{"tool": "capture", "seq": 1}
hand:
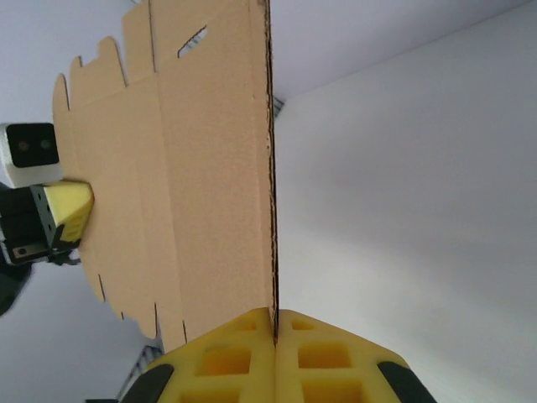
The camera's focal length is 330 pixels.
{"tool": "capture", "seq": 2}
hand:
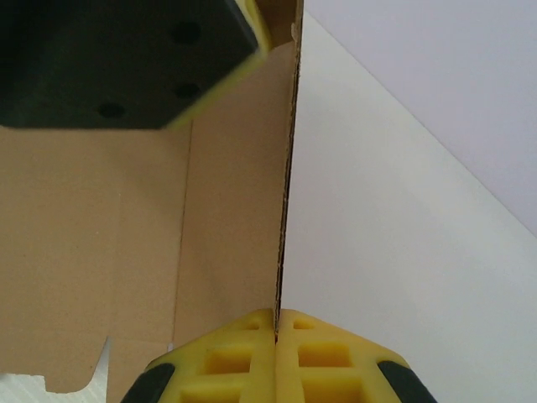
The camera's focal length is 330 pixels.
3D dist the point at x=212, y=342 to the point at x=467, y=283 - 39.2 cm
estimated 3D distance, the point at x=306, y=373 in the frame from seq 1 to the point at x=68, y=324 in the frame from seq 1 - 98.0 cm
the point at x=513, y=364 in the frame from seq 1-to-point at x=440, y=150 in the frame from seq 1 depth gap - 15.8 cm
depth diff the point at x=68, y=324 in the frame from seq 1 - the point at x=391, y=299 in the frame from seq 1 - 47.8 cm
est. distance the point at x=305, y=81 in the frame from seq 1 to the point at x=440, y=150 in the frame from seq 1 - 46.2 cm
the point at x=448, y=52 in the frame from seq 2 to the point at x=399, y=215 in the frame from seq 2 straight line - 20.8 cm
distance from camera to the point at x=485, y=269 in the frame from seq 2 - 39.5 cm
